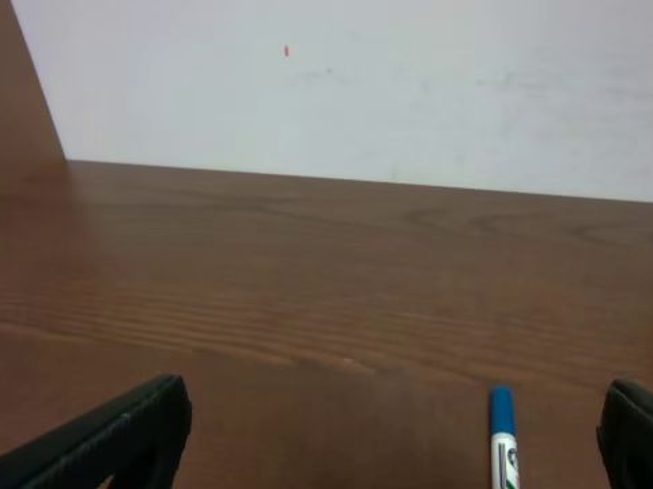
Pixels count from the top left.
Input: To line the tool tip up with the blue marker at (504,446), do you move up or down in the image? Reply in plain English.
Output: Direction: down.
Input: In which lateral direction, left or right, does the blue marker at (504,446) sit relative to the gripper? Reply in plain English.
Output: I'd say right.
Input: How much does the wrist need to advance for the fingertips to be even with the blue marker at (504,446)? Reply in plain English.
Output: 0.110 meters ahead.
